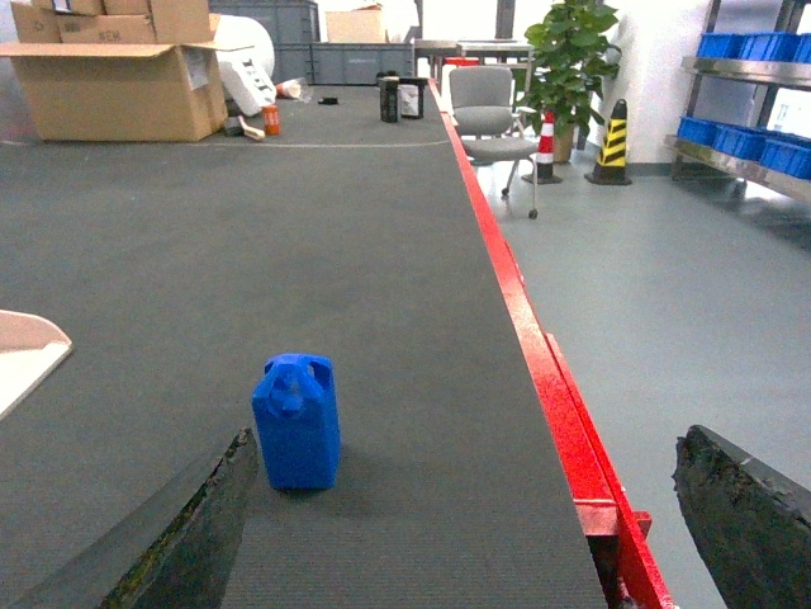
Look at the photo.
Q: How far am I from the red border strip at 589,470, measured at the fingertips?
a: 67.5 centimetres b: 31.9 centimetres
A: b
